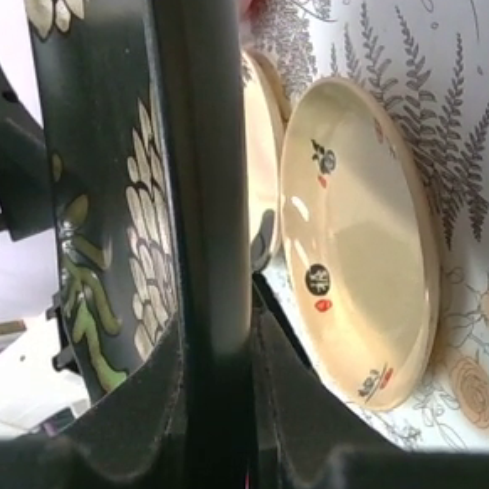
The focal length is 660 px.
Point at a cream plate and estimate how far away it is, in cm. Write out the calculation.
Pixel: (357, 224)
Opposite edges: (330, 80), (390, 407)
Size in pixels = √((390 − 330)² + (407 − 80)²) = 332 px
Actual size ≈ 14.4 cm
Distance from the camera = focal length × actual size / size in pixels = 660 × 14.4 / 332 = 28.6 cm
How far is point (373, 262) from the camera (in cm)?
30.6
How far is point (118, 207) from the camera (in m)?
0.212
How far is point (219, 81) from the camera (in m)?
0.081
